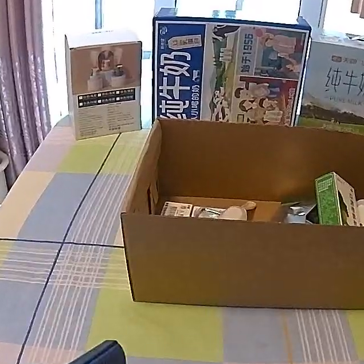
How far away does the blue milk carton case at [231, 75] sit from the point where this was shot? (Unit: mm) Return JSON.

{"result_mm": 756}

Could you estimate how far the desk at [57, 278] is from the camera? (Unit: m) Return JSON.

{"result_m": 0.503}

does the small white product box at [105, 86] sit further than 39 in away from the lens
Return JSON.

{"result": false}

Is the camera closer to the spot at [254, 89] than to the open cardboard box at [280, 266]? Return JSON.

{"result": false}

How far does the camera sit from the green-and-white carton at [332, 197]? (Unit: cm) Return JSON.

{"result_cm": 50.3}

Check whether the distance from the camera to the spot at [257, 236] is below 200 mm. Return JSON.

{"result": false}

